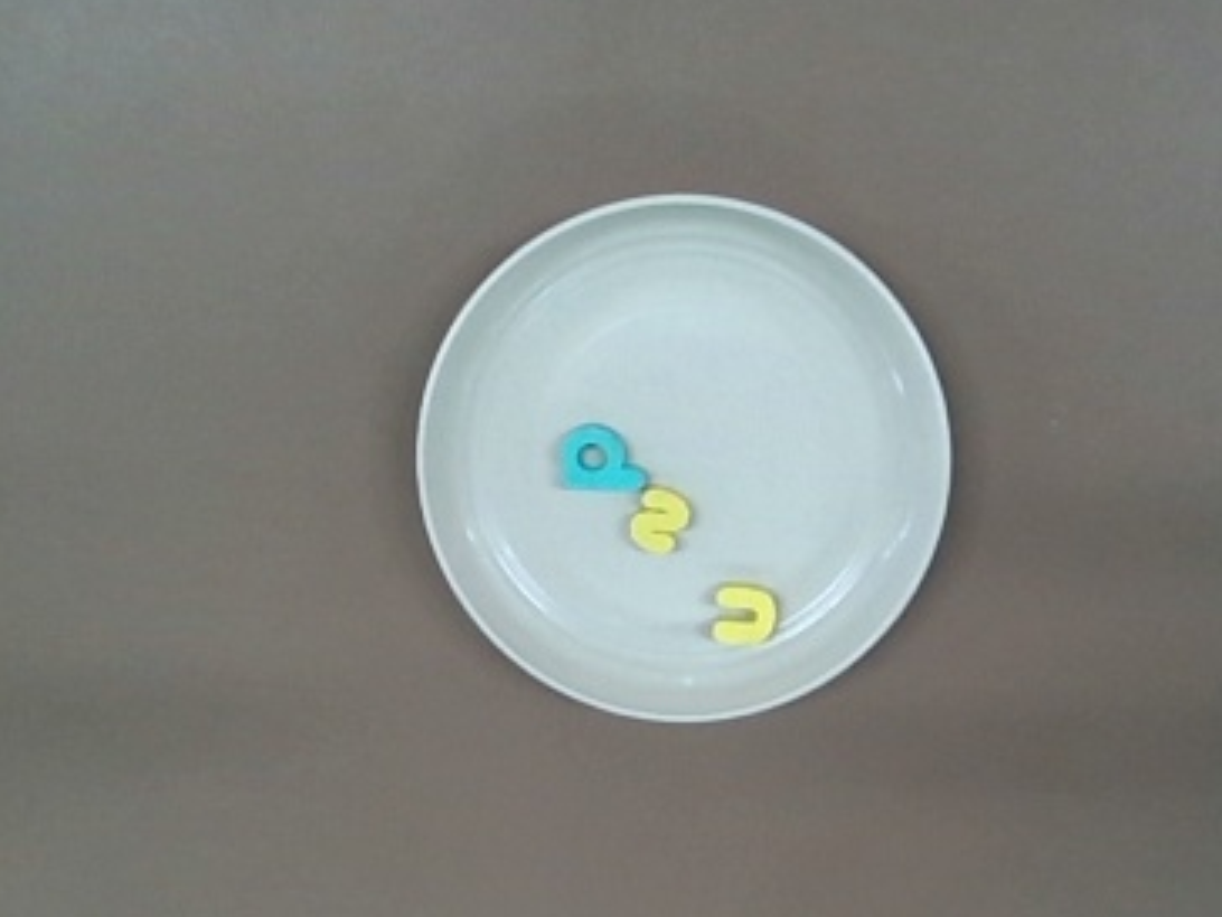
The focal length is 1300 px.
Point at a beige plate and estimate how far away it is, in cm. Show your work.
Position in the image: (827, 371)
Endpoints: (420, 415), (949, 503)
Size in the image = sqrt((949 - 420)^2 + (503 - 415)^2) = 536 px
Real size ≈ 19.9 cm
Distance from the camera = focal length * real size / size in the image = 1300 * 19.9 / 536 = 48.3 cm
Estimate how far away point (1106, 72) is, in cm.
45.7
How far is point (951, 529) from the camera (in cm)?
51.1
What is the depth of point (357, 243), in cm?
48.2
